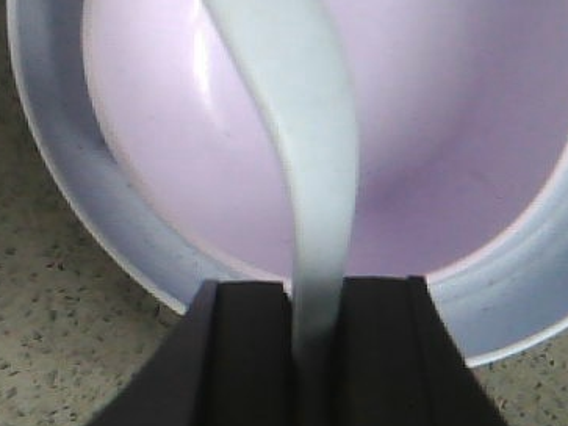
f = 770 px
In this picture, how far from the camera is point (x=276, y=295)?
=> about 108 mm
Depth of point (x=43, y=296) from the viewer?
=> about 251 mm
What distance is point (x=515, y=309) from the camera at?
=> about 243 mm
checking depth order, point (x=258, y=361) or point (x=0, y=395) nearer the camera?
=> point (x=258, y=361)
